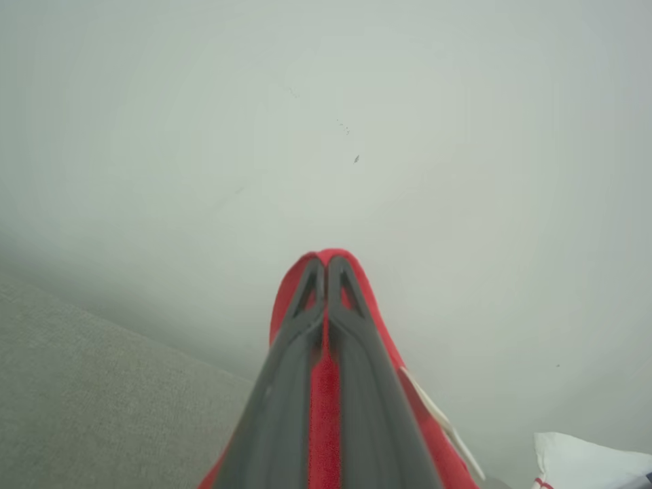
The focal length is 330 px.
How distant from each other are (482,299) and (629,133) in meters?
0.29

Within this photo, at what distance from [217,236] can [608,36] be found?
51.8 centimetres

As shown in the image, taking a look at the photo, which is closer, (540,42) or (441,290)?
(540,42)

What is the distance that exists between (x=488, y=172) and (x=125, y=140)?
42.0 centimetres

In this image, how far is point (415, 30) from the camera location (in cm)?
33.7

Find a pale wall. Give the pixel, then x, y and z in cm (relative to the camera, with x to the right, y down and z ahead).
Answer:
(158,101), at (-16.7, -14.3, 32.5)

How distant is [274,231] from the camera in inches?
15.90

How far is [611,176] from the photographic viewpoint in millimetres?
448

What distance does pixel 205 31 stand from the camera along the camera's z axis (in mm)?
309

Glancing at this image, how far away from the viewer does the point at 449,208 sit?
16.88 inches

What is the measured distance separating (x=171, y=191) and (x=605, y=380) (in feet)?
2.85

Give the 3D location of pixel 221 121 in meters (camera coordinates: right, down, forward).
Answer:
(-0.109, -0.129, 0.344)

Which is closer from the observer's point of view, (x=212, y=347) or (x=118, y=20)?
(x=118, y=20)

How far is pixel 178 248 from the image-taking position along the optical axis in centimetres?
39.1

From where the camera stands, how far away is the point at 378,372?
0.215 ft

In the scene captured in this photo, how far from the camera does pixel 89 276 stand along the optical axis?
38.5 cm

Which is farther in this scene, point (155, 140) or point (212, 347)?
point (212, 347)

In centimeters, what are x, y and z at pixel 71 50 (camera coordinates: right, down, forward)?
(-23.6, -18.1, 29.4)
